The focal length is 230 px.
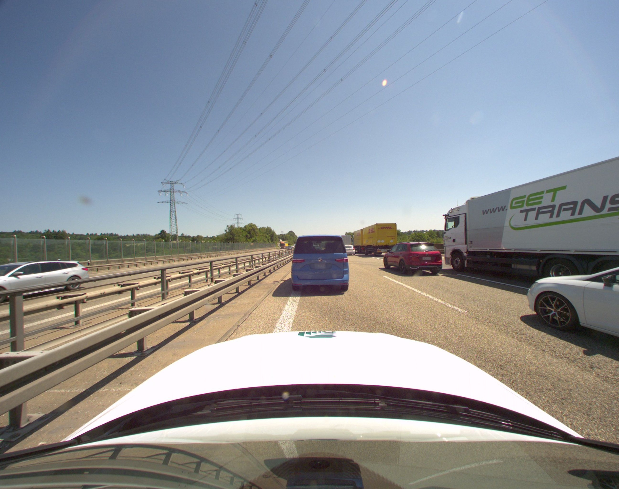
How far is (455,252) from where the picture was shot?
13.0 meters

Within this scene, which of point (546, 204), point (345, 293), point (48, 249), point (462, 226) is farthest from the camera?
point (48, 249)

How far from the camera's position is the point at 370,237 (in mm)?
31054

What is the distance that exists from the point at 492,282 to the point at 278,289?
26.5 feet

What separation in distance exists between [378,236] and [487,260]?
17.9 meters

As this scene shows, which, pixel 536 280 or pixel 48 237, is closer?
pixel 536 280

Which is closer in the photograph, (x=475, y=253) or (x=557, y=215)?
(x=557, y=215)

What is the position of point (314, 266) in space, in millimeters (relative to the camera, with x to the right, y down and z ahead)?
(10, 711, 7186)

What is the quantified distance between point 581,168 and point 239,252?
7069 centimetres

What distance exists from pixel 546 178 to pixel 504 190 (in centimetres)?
169

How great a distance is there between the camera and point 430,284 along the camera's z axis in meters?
8.50

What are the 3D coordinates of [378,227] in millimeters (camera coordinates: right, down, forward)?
(7850, -1846, 28281)

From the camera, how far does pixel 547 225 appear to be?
7.71m

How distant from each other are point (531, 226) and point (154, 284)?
12.9m

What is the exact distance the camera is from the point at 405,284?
8655 millimetres

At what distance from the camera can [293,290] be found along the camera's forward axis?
7.71 m

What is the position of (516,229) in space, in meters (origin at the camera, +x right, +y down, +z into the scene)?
(7.75, -0.52, 8.86)

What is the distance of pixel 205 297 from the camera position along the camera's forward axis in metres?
4.36

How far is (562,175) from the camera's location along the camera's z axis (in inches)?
283

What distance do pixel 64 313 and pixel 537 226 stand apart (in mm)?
14682

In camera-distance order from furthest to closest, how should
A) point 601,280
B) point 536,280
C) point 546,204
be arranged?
point 546,204
point 536,280
point 601,280

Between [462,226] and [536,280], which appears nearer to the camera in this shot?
[536,280]

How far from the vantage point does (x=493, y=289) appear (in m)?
7.39
